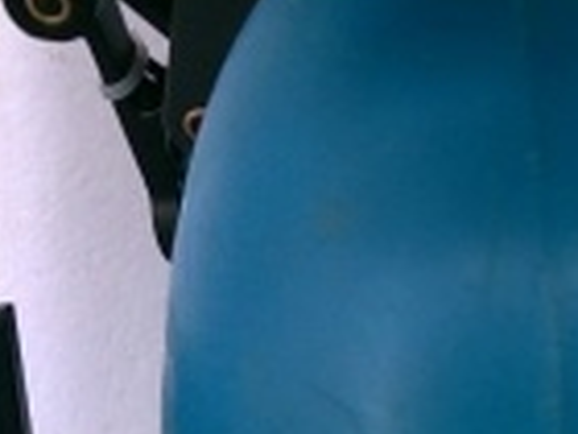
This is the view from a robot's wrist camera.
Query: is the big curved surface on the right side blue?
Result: Yes, the big curved surface is blue.
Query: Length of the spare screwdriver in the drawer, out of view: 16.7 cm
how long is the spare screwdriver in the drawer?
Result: The spare screwdriver is 16.7 cm long.
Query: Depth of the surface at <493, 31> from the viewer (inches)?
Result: 2.7 inches
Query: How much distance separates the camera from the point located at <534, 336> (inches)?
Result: 2.5 inches
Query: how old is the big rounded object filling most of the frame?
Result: Can't tell its age from a photo.
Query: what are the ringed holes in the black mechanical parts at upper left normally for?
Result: holding pivot pins or bolts
